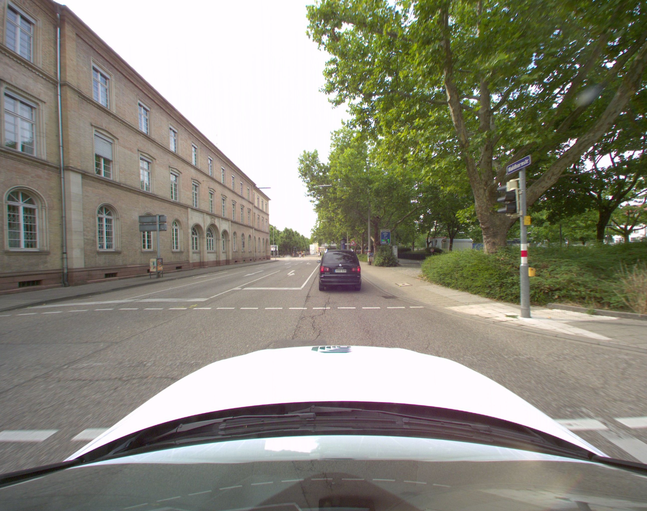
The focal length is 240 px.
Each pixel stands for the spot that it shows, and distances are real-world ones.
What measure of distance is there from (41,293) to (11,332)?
7.78 meters

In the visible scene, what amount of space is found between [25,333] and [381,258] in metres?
21.3

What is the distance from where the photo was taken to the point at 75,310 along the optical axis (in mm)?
7396

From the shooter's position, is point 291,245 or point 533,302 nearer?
point 533,302

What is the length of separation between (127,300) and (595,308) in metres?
13.8

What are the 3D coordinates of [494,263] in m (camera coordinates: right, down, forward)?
(5.09, 0.28, 7.43)

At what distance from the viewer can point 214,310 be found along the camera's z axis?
6862mm

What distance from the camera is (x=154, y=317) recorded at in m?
6.23

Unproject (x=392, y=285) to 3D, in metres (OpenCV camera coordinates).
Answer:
(3.00, 1.45, 11.33)

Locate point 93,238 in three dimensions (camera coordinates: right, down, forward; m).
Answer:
(-12.98, -0.86, 13.39)

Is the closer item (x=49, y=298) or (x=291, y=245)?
(x=49, y=298)

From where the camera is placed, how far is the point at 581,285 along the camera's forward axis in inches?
230

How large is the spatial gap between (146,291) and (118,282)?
5124mm

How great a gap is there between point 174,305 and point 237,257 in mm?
27833

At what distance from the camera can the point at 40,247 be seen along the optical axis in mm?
11374

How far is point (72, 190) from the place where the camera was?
12277mm

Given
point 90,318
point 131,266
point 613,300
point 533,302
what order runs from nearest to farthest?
1. point 613,300
2. point 90,318
3. point 533,302
4. point 131,266

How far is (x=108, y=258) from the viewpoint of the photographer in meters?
14.3

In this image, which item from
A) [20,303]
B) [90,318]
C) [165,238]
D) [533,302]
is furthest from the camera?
[165,238]

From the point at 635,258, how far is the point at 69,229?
2316 cm

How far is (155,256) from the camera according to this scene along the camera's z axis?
18237mm

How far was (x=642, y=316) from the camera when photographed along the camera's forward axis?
16.3ft

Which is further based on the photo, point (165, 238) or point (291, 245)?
point (291, 245)
